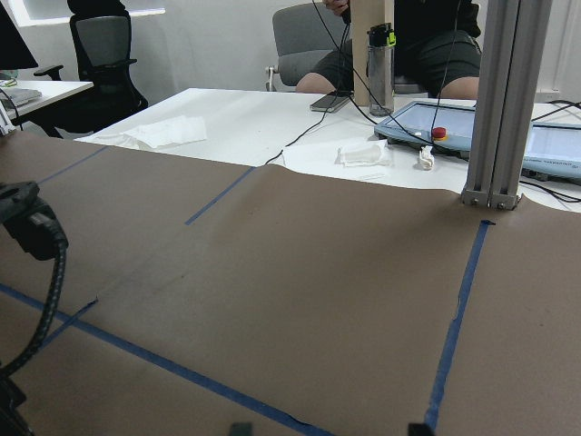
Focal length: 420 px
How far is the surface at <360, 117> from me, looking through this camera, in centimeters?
118.2 cm.

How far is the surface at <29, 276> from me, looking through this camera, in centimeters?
58.1 cm.

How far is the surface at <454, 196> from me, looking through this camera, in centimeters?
60.6 cm.

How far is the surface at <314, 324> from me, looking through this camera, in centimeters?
44.3 cm.

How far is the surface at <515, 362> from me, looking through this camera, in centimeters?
37.6 cm.

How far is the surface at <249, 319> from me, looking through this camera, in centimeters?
46.2 cm.

